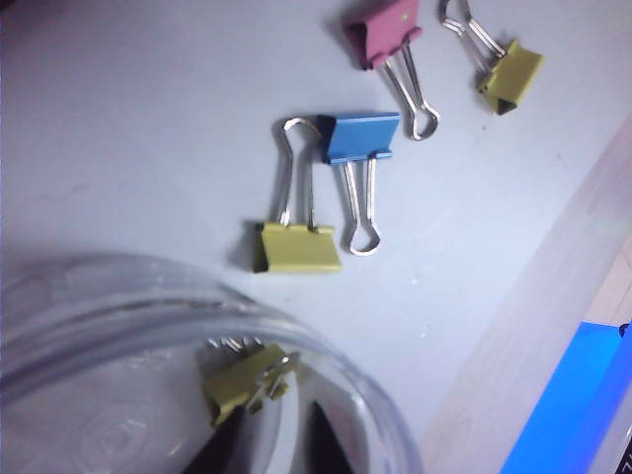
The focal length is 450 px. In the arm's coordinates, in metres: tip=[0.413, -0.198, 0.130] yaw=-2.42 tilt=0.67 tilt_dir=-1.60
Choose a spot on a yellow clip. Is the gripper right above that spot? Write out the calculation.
Yellow clip: pixel (504, 86)
Going straight down, the gripper lands at: (221, 358)
Gap right in the image: about 0.110 m
Gap up in the image: about 0.096 m
Image right, in the arm's axes = (cos(yaw), sin(yaw)) = (cos(-2.42), sin(-2.42)) = (-0.751, -0.661)
Image up, in the arm's axes = (-sin(yaw), cos(yaw)) = (0.661, -0.751)
Move = gap right * image right + gap up * image up = 0.110 * (-0.751, -0.661) + 0.096 * (0.661, -0.751) = (-0.019, -0.145) m
New position = tip + move = (0.413, -0.198) + (-0.019, -0.145) = (0.394, -0.343) m
Length of the move = sqrt((-0.019)^2 + (-0.145)^2) = 0.146 m
Lined up (within 0.02 m)? 0.146 >= 0.02, so no
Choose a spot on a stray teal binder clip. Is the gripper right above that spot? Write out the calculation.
Stray teal binder clip: pixel (354, 137)
Going straight down, the gripper lands at: (221, 358)
Gap right in the image: about 0.039 m
Gap up in the image: about 0.068 m
Image right, in the arm's axes = (cos(yaw), sin(yaw)) = (cos(-2.42), sin(-2.42)) = (-0.751, -0.661)
Image up, in the arm's axes = (-sin(yaw), cos(yaw)) = (0.661, -0.751)
Move = gap right * image right + gap up * image up = 0.039 * (-0.751, -0.661) + 0.068 * (0.661, -0.751) = (0.016, -0.077) m
New position = tip + move = (0.413, -0.198) + (0.016, -0.077) = (0.429, -0.275) m
Length of the move = sqrt(0.016^2 + (-0.077)^2) = 0.079 m
Lined up (within 0.02 m)? 0.079 >= 0.02, so no
